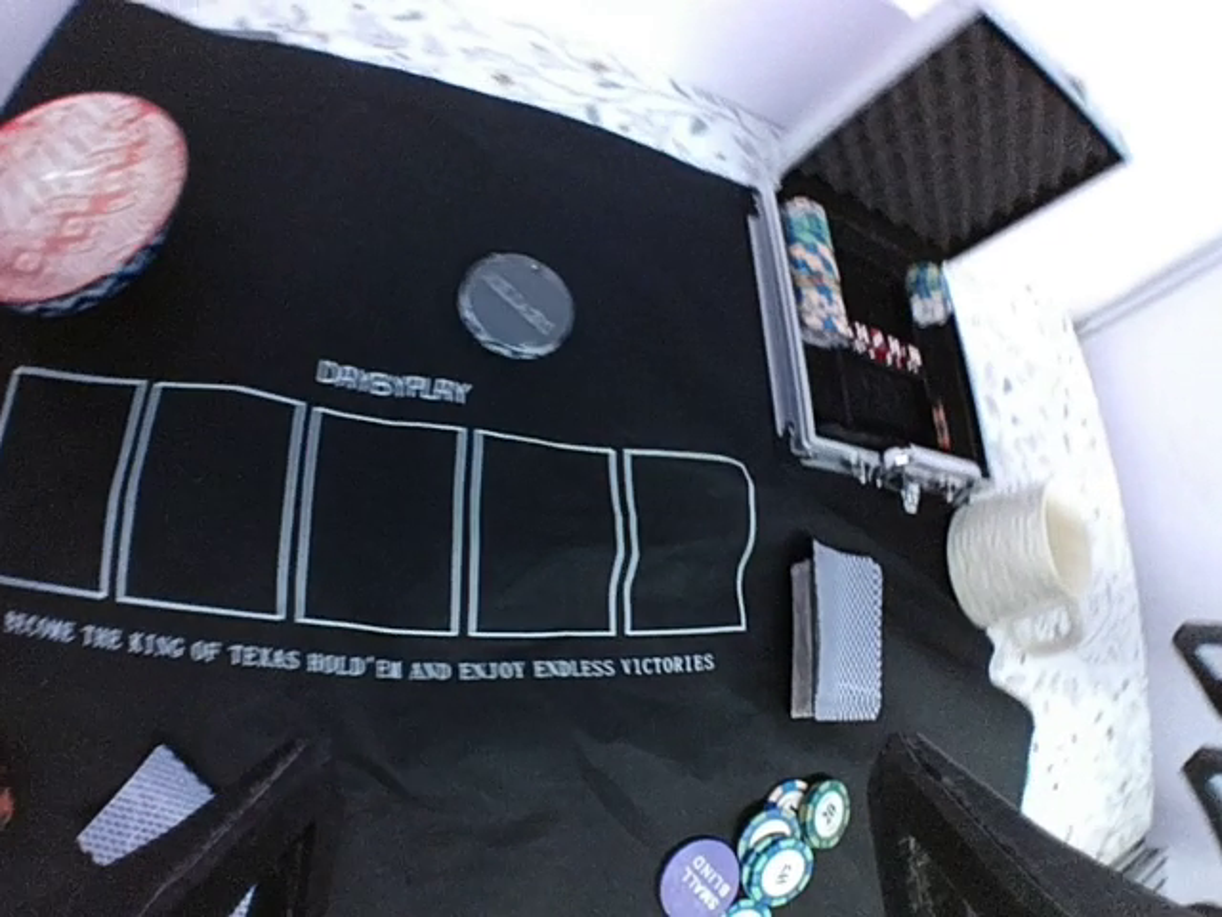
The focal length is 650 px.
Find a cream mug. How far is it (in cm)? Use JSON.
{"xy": [1022, 551], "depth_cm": 37.2}
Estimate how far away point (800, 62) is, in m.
0.470
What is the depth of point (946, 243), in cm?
49.3
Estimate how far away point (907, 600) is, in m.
0.387
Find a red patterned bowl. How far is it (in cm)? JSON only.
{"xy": [77, 201], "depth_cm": 19.9}
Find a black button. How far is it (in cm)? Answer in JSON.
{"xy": [516, 304], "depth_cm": 33.3}
